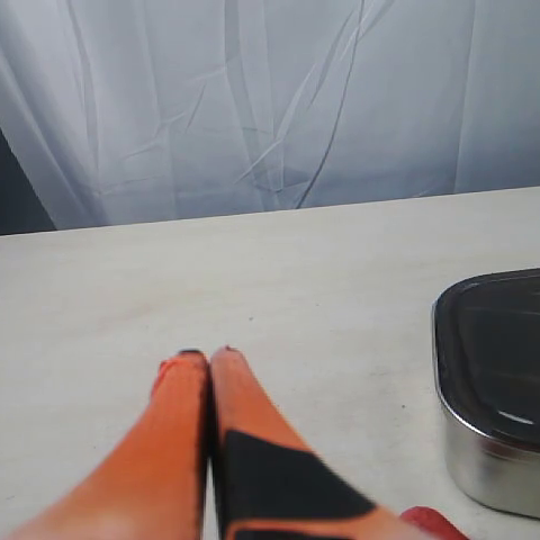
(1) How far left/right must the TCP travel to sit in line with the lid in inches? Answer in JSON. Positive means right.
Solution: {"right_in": 7.6}
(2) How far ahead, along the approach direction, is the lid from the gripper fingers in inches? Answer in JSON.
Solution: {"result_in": 8.9}
